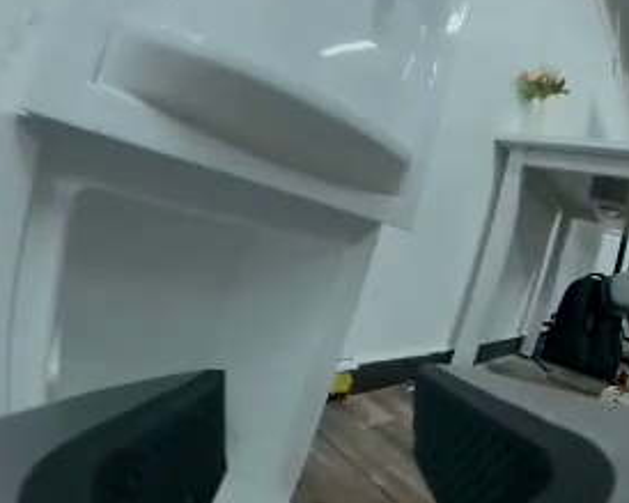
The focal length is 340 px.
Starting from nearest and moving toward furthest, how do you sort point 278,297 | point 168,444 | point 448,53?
point 168,444
point 448,53
point 278,297

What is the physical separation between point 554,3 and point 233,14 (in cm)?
166.0

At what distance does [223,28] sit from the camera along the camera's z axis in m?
0.19

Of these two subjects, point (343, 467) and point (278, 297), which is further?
point (343, 467)

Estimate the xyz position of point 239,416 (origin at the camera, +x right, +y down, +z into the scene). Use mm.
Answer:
(-89, 201, 408)

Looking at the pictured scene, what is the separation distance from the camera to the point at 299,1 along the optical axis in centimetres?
21.2

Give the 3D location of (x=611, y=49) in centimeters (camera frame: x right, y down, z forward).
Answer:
(230.1, -145.8, 185.5)

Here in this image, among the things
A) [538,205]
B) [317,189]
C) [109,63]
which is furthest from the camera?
[538,205]

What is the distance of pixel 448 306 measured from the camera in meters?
0.98

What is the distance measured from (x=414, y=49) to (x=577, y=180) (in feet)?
3.08

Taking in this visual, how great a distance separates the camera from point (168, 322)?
40.6 centimetres

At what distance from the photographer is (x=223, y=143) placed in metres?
0.18

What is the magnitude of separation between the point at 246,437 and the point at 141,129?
0.37m

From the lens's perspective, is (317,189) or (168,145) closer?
(168,145)

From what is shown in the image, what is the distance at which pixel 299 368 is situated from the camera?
348 mm

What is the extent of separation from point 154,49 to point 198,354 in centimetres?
39.1

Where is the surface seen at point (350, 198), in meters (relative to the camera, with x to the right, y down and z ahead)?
(0.026, -0.038, 0.248)

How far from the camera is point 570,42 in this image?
1236 mm

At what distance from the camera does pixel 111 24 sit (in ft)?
0.43

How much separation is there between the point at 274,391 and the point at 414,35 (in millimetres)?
391

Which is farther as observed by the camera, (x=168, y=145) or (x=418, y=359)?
(x=418, y=359)

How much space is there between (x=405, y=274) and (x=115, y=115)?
752mm

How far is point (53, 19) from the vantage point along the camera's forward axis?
11.7 cm
